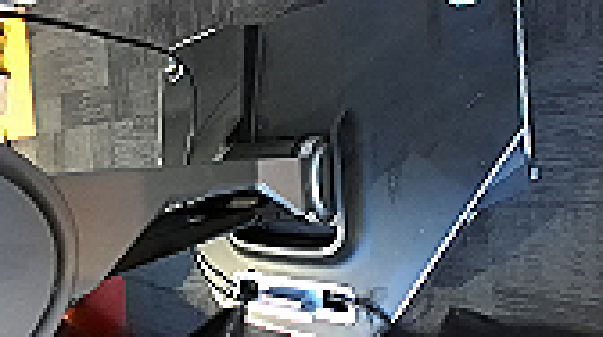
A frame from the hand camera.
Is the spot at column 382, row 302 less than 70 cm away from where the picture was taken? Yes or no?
Yes
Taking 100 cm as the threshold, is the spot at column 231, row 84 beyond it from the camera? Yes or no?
No
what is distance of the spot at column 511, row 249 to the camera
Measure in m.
0.633 m
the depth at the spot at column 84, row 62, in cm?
123.1 cm
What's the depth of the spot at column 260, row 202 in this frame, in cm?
37.2 cm
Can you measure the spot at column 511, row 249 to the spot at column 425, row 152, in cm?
38.8 cm
